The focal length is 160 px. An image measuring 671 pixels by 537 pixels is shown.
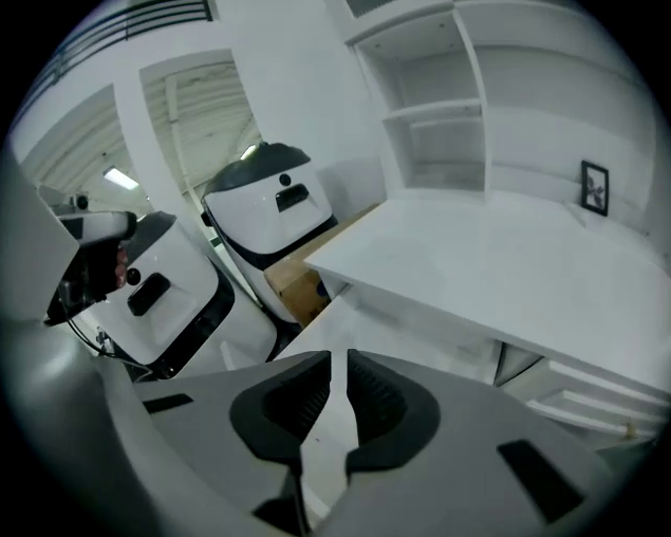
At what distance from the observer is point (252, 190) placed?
0.547 metres

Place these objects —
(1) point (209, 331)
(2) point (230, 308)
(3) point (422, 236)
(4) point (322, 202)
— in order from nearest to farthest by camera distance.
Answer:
1. (3) point (422, 236)
2. (1) point (209, 331)
3. (2) point (230, 308)
4. (4) point (322, 202)

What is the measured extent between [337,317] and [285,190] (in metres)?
0.559

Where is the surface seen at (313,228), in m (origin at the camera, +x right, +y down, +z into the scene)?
(-0.110, -0.196, 0.777)

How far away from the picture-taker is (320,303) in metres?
0.542

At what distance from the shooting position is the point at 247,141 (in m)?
3.512

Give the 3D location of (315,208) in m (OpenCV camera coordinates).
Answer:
(-0.100, -0.298, 0.768)

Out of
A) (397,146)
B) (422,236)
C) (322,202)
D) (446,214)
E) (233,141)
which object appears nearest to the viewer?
(422,236)

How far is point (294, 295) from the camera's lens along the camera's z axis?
460mm

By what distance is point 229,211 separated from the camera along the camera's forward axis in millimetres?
576

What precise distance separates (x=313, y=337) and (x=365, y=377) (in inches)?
11.74

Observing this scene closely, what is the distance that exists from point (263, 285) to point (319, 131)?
3.048 feet

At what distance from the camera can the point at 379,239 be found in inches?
12.45

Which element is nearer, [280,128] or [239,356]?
[239,356]

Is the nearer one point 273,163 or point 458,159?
point 458,159

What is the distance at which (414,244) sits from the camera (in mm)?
267

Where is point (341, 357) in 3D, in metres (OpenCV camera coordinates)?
(0.014, 0.210, 0.347)

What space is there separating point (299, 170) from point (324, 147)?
337mm

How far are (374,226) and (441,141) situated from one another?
487 mm

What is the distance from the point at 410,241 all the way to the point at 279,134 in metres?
1.328

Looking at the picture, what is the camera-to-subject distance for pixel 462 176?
0.452 m

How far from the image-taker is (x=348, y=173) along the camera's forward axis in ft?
2.770

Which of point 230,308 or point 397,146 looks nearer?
point 397,146
